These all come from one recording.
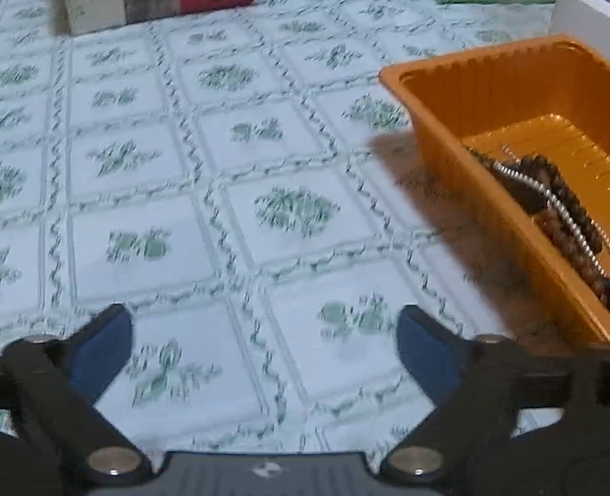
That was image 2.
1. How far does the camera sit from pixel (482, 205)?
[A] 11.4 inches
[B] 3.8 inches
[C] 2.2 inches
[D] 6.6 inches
A
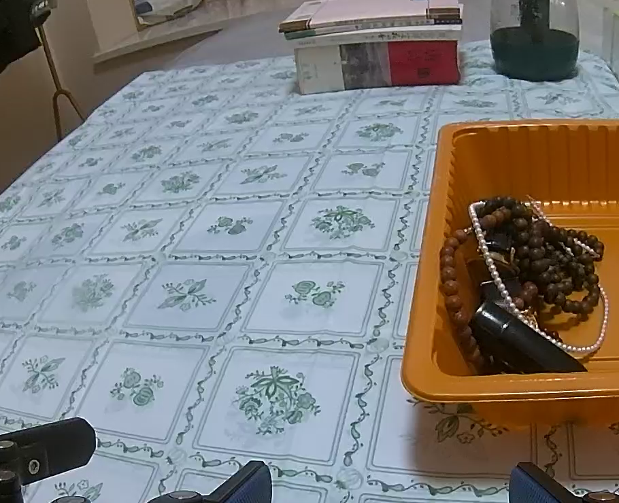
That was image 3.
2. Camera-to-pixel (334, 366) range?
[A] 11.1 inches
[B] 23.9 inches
A
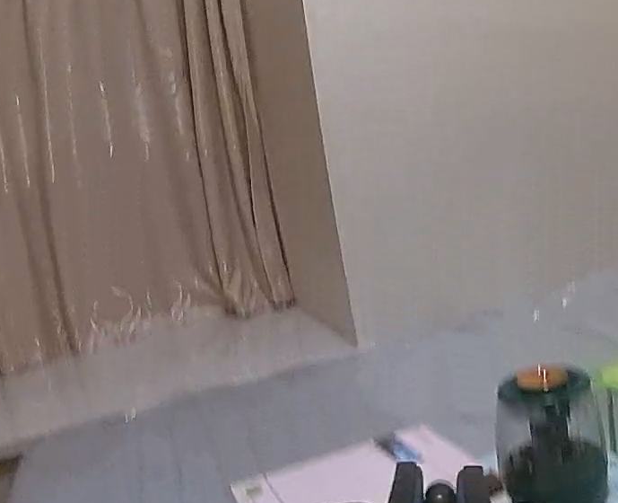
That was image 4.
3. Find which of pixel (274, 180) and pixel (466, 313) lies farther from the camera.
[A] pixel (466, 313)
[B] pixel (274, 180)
B
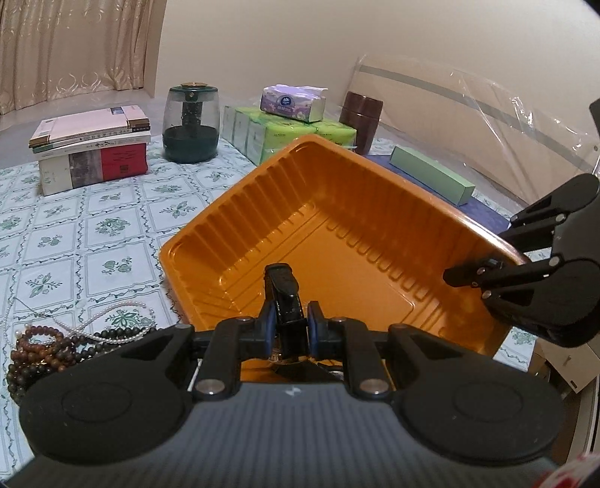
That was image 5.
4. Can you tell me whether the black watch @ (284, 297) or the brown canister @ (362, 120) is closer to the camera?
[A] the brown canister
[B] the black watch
B
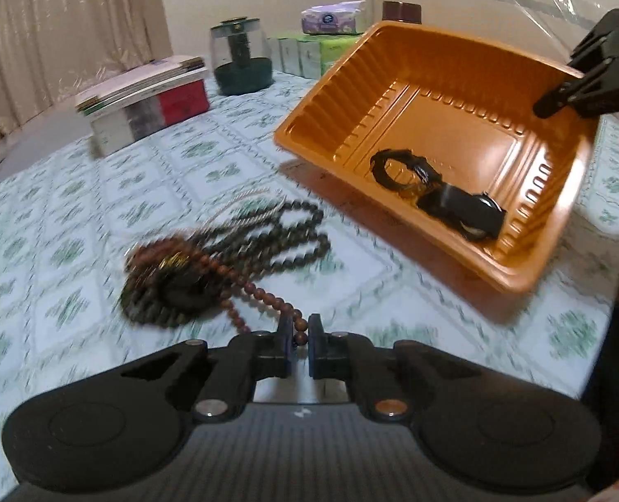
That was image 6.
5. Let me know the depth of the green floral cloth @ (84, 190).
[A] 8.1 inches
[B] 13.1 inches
B
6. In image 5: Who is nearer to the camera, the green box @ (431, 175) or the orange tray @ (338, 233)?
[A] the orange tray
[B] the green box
A
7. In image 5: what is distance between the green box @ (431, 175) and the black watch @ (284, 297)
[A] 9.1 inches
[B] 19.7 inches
B
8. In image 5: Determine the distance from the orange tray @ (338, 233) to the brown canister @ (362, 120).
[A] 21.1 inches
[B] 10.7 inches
A
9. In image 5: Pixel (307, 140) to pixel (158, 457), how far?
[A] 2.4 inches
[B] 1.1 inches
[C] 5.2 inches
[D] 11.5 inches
D
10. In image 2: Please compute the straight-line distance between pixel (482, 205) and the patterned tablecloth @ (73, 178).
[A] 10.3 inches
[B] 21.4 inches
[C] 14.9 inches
A
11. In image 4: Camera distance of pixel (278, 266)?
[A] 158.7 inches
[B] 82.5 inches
B
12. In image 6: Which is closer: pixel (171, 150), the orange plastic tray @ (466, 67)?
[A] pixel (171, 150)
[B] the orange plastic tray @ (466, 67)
B
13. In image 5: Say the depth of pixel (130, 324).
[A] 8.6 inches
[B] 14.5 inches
A
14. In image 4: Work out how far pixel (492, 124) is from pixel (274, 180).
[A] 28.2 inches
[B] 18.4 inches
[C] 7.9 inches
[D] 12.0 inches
A
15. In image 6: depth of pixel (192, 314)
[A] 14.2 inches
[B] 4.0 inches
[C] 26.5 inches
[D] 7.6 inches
D
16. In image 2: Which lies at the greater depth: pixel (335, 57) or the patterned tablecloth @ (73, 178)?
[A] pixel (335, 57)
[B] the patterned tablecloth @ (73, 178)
A
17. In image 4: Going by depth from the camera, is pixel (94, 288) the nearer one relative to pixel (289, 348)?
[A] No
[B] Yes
A
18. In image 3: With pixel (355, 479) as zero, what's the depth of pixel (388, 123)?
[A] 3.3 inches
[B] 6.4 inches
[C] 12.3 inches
C
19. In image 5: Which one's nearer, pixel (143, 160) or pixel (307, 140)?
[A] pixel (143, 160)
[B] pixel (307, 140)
B
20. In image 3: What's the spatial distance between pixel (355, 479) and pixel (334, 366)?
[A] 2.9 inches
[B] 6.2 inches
A
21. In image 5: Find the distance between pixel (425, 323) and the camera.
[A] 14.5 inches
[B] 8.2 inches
B
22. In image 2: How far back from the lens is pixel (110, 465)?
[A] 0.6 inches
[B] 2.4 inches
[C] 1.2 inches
B
